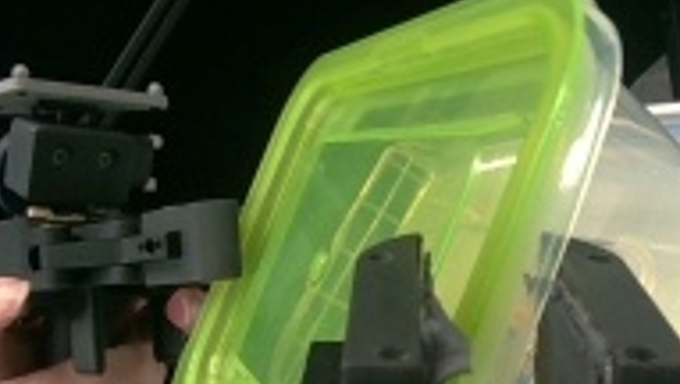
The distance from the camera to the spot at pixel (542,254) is 10cm.
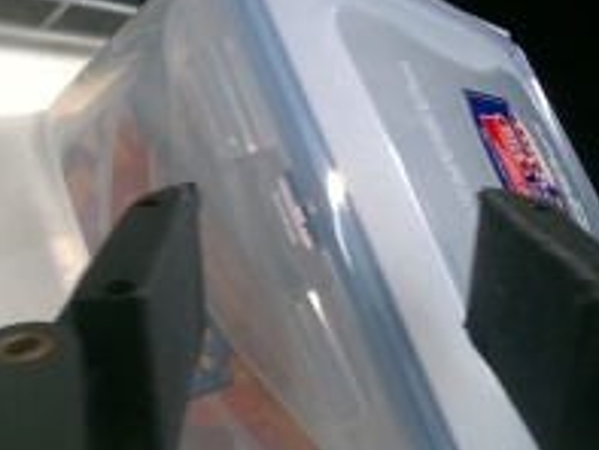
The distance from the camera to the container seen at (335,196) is 17cm.
